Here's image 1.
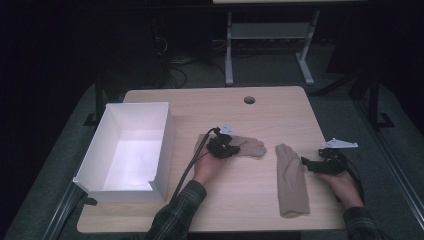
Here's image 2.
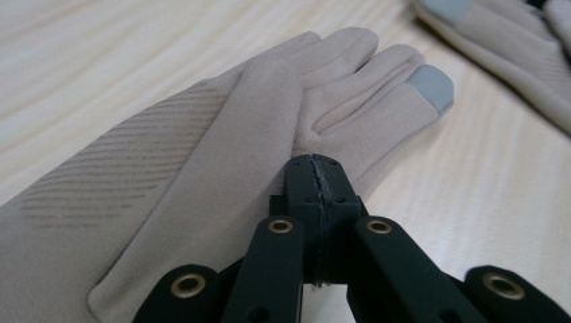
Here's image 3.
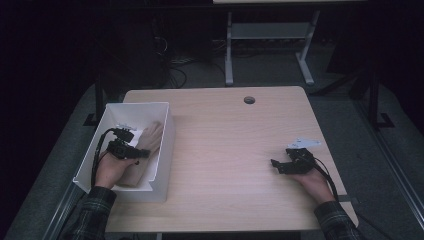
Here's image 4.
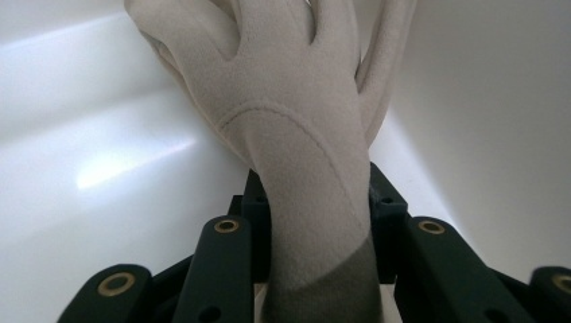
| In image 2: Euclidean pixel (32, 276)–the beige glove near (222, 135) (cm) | 6.5 |
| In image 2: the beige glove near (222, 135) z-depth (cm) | 10.3 |
